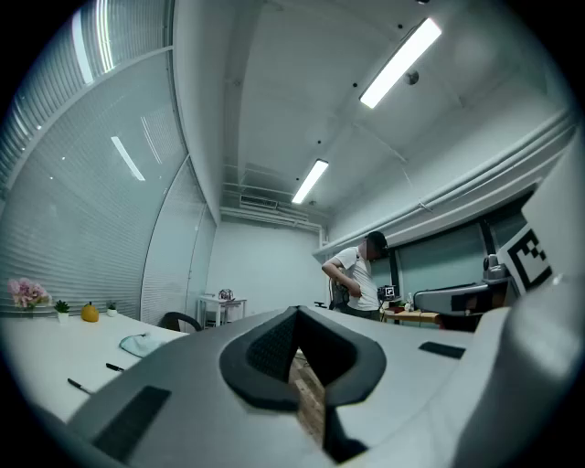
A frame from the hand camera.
Looking at this photo, is the surface at [312, 194] farther from the camera than the surface at [332, 164]?
yes
Tell me the distance from the viewpoint to the surface at [200, 237]. A rough figure will do.
7 feet
Figure out whether the surface at [201, 321] or the surface at [314, 242] is nearer the camera.
the surface at [201, 321]
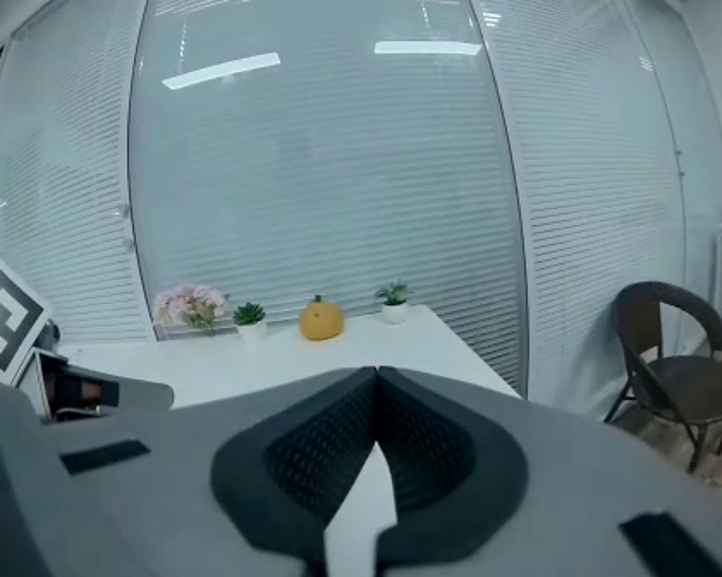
Looking at this photo, is the surface at [550, 133] farther from the camera than the surface at [349, 19]?
yes
Tell me the distance from the viewpoint to the surface at [324, 229]. A rough figure will do.
2 feet
Figure out whether the surface at [550, 315] or the surface at [289, 347] is nearer the camera.
the surface at [289, 347]
